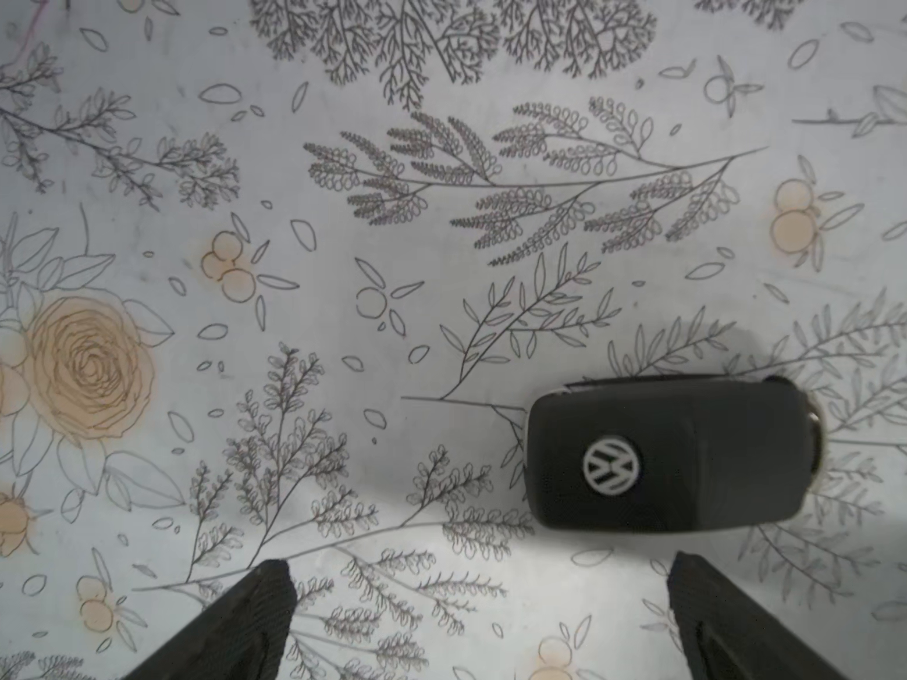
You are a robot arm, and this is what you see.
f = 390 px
Does the black Volkswagen fob lie on the left-hand or right-hand side of the gripper?

right

Does pointing the jaws straight at the black Volkswagen fob require an upward or a downward shift in the gripper camera image?

up

How deep is the black Volkswagen fob relative to the fingertips, in the gripper's pointing direction?

0.006m

